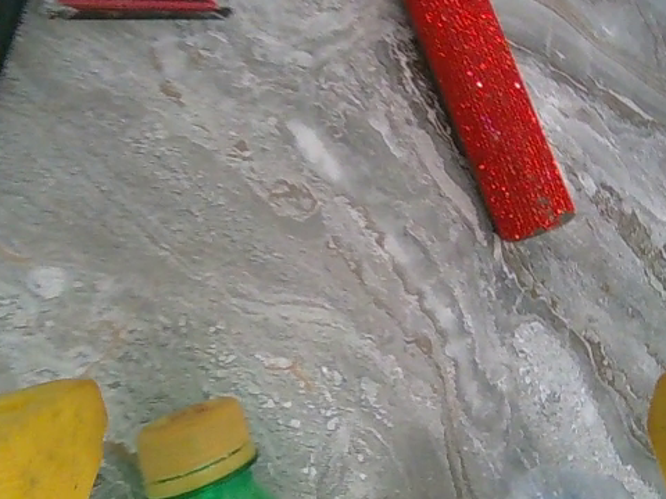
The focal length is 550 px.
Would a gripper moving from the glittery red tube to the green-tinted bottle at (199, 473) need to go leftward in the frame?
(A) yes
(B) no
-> (A)
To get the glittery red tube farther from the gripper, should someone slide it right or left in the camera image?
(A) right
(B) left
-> (A)
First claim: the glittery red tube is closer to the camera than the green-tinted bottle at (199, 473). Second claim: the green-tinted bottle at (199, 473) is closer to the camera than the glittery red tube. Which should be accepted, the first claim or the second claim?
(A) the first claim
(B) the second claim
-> (B)
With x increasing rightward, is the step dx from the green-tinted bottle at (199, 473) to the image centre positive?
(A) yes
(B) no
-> (A)
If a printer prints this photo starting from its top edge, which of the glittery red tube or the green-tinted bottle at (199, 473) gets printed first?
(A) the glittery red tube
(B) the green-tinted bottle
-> (A)
